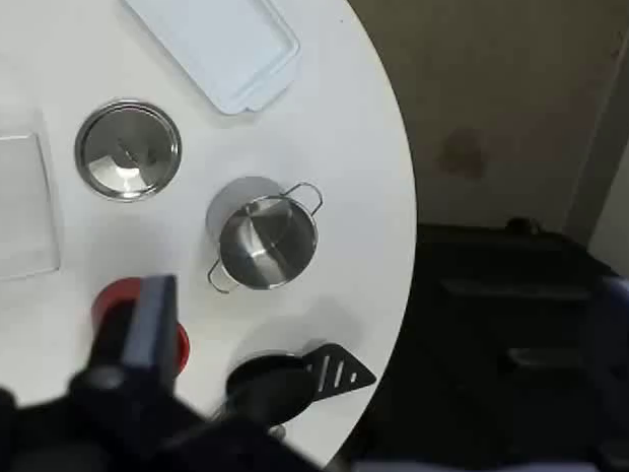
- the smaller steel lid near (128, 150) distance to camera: 65.8 centimetres.
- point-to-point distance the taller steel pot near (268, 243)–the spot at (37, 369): 27.5 centimetres.
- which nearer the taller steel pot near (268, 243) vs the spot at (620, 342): The spot at (620, 342).
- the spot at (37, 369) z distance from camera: 72.5 centimetres.
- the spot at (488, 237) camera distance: 152.8 centimetres.
